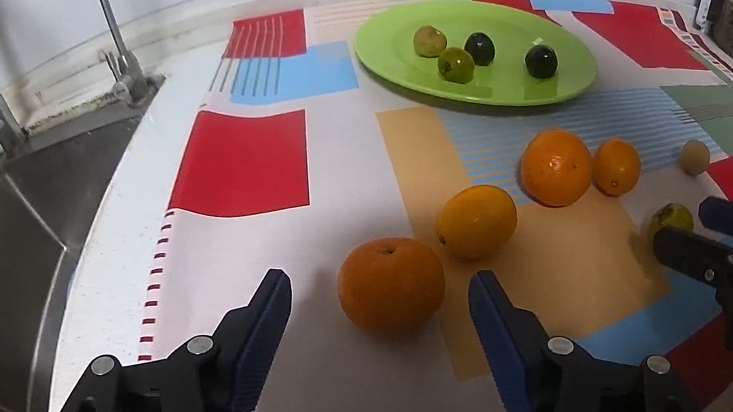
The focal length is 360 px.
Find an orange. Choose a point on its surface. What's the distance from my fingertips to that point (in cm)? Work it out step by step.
Where the fingertips would meet: at (378, 277), depth ~ 13.1 cm
Orange: at (391, 292), depth ~ 12.0 cm
Ahead = object depth - fingertip depth = 12.0 - 13.1 = -1.1 cm
Right of the fingertips ~ 0.4 cm
Down from the fingertips ~ 0.2 cm
Distance = sqrt(ahead**2 + right**2 + down**2) = sqrt((-1.1)**2 + 0.4**2 + 0.2**2) = 1.2 cm
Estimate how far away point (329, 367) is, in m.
0.129
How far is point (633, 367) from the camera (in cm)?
6.2
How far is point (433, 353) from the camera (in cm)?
13.1
